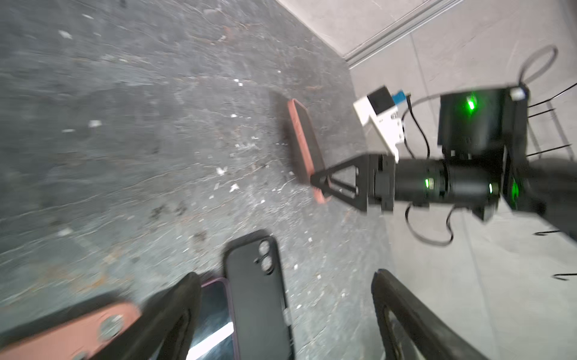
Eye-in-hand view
Prompt: Seen from my wrist camera, is the purple-edged phone above or below my line, and how far?
Response: 13.3 centimetres down in the wrist view.

Prompt: What planar nudge makes the fingers point straight at the black case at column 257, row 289?
Response: 3.5 centimetres to the left and 13.0 centimetres down should do it.

Prompt: To get my fingers lined up with the purple-edged phone, which way and how far do I move sideways?
Response: That's 7.0 centimetres to the left.

Prompt: how far is the purple-edged phone in front of gripper along the direction its pointing
Response: Something like 3.8 centimetres.

Prompt: how far forward along the gripper's pointing direction is the black case relative to the finger tips
Response: 8.8 centimetres more.

